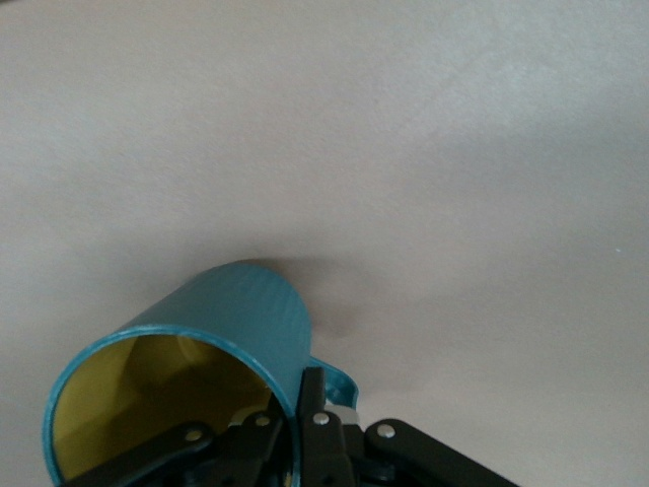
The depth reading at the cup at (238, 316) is 140 mm.
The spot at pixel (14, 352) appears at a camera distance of 230 mm.
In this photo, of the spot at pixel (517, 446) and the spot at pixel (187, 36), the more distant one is the spot at pixel (517, 446).
